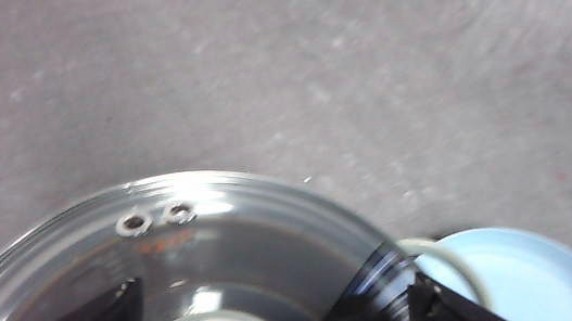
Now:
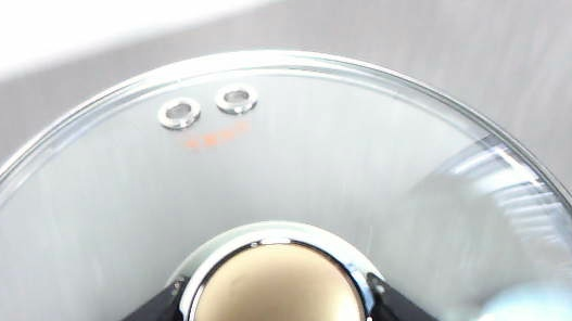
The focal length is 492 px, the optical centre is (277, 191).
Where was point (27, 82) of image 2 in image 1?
out of view
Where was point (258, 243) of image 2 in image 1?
moved
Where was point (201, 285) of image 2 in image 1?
moved
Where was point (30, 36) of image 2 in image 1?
out of view
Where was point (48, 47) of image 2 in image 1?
out of view
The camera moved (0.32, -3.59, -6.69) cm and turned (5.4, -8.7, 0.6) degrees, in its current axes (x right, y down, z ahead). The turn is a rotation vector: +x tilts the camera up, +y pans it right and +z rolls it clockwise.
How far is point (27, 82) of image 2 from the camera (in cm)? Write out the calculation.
Same point in image 1: out of view, so can't triangulate
Depth ≈ 65.9 cm
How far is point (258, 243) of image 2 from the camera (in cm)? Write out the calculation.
Same point in image 1: it moved, so can't triangulate
Depth ≈ 11.0 cm
